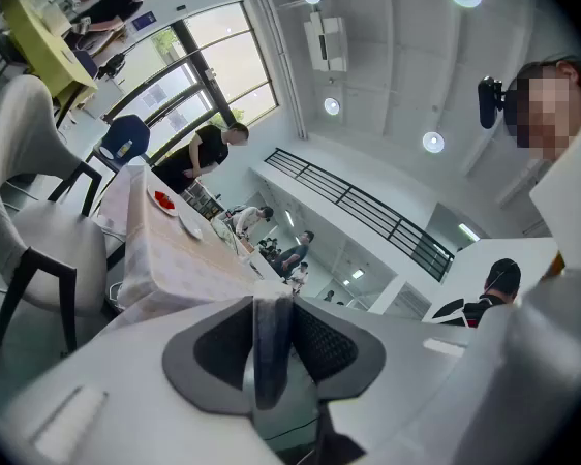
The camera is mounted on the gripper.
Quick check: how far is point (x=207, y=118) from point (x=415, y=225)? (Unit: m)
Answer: 5.95 meters
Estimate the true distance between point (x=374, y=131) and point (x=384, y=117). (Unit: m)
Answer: 0.59 meters
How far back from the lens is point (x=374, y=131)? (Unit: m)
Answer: 3.97 meters
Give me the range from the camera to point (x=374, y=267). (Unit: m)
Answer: 3.82 meters
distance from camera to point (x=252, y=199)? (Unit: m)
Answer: 5.78 meters
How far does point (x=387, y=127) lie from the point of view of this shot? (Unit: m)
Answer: 3.56 meters
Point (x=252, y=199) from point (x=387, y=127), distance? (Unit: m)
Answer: 5.10 meters
